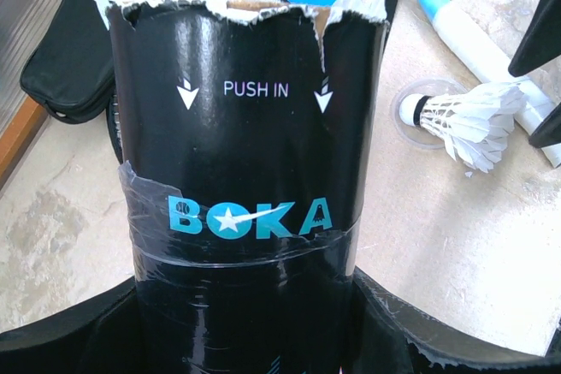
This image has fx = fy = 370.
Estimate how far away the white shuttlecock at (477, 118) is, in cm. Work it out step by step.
Physical span ~ 7.4 cm
Edges: (424, 95), (510, 132)
Span in pixels = sqrt((510 - 424)**2 + (132 - 95)**2) = 94 px
Depth = focal length * physical span / span in pixels = 370 * 7.4 / 94 = 29.1 cm
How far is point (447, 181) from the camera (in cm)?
30.4
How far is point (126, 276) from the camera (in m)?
0.349
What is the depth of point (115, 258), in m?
0.356
